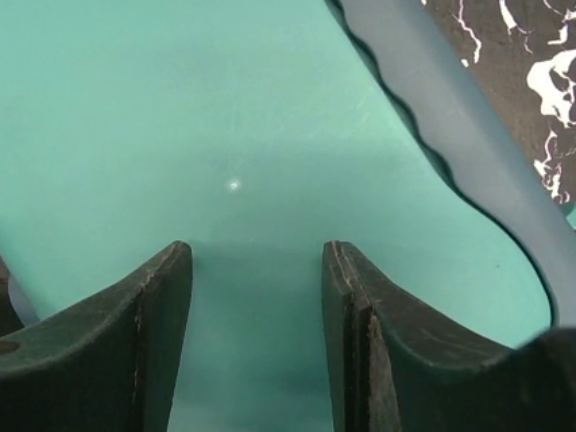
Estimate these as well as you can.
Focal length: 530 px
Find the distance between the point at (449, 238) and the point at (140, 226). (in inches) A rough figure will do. Approximately 3 inches.
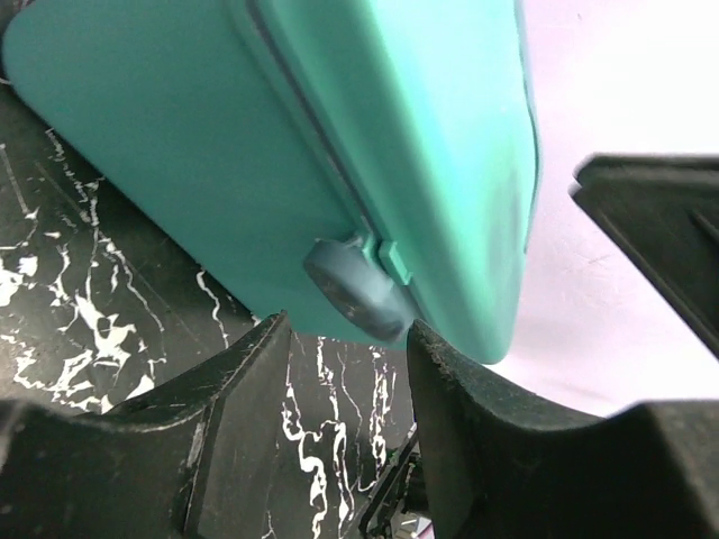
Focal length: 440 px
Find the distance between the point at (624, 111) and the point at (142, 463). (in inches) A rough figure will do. Approximately 25 inches.
